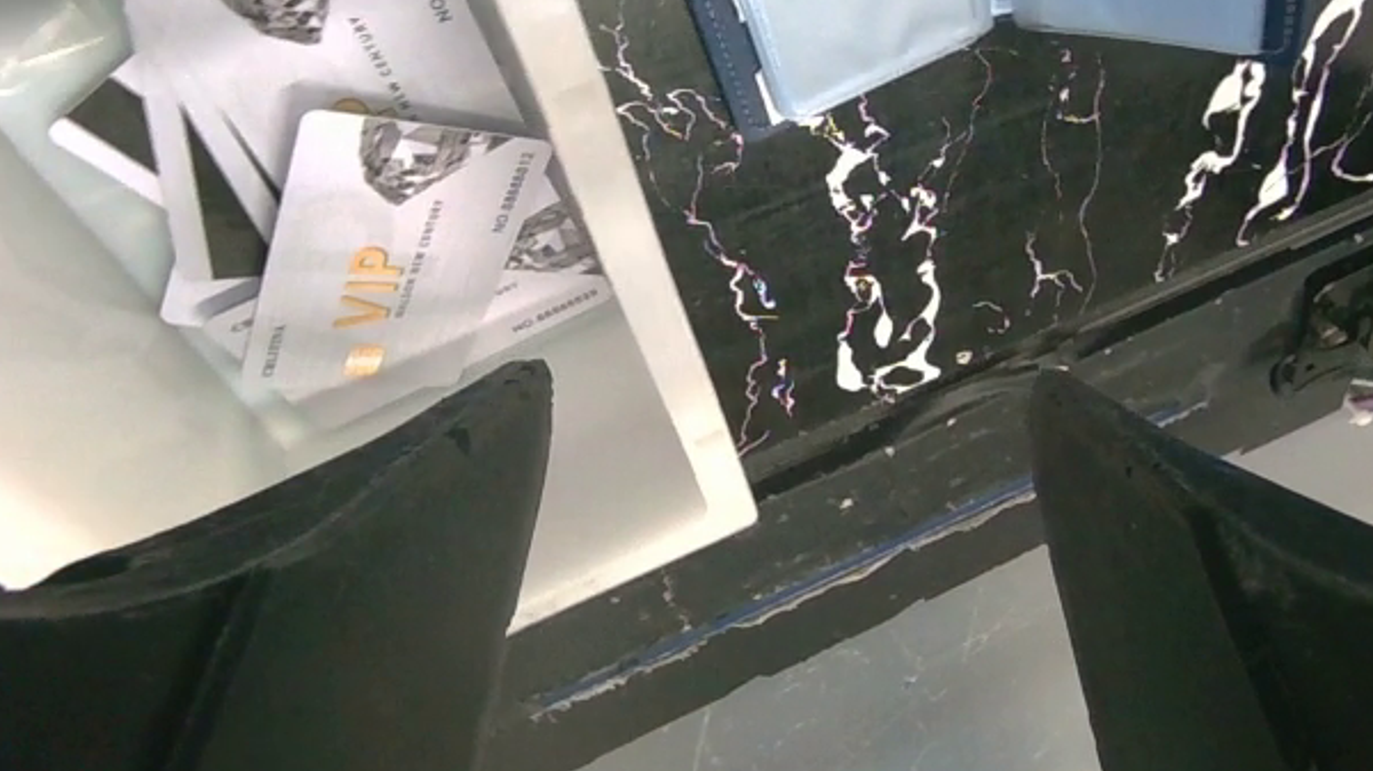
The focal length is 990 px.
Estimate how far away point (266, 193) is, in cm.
21.3
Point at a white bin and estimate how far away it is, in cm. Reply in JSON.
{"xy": [58, 433], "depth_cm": 22.0}
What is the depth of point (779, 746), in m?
0.496
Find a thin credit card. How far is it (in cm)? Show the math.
Position in the image: (408, 193)
Edges: (272, 237), (495, 287)
Size in pixels = √((495 - 272)² + (287 - 237)²) = 229 px
True size ≈ 5.3 cm
Depth = focal length · true size / size in pixels = 990 · 5.3 / 229 = 22.9 cm
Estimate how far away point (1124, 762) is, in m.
0.108
